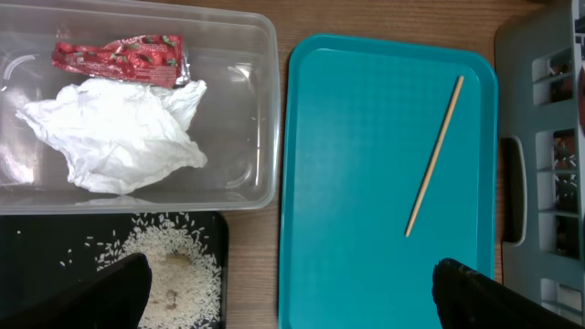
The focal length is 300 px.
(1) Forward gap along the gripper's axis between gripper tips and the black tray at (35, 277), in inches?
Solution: 6.8 inches or so.
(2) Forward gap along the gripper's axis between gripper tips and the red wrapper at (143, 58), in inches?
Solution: 10.5 inches or so.
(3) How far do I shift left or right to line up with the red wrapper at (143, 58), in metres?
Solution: About 0.163 metres to the left, I think.
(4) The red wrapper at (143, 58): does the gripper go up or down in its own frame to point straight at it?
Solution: Move up.
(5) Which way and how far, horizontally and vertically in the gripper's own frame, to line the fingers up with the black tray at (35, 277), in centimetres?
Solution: The gripper should go 29.2 centimetres to the left and 18.8 centimetres down.
